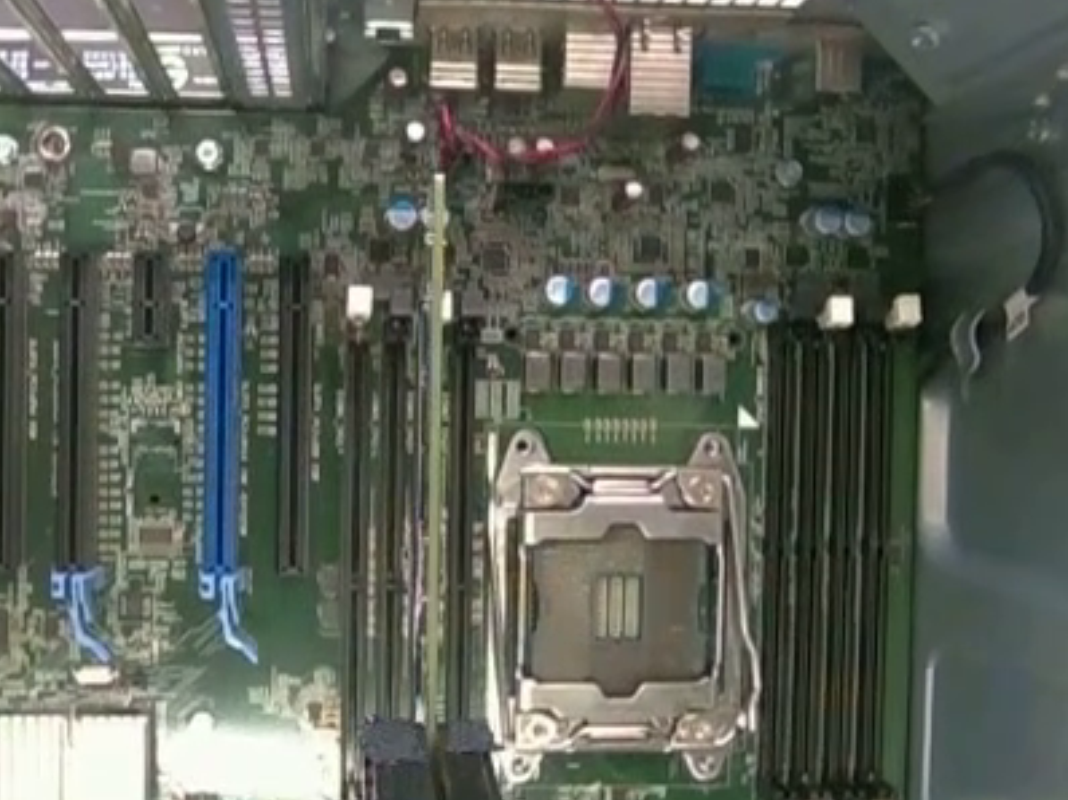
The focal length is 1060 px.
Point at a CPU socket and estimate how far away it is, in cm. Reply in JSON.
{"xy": [621, 651], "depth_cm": 31.1}
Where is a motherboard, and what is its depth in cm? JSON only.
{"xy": [258, 436], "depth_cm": 30.7}
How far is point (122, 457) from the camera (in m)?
0.305
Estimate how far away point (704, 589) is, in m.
0.312
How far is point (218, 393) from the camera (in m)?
0.300
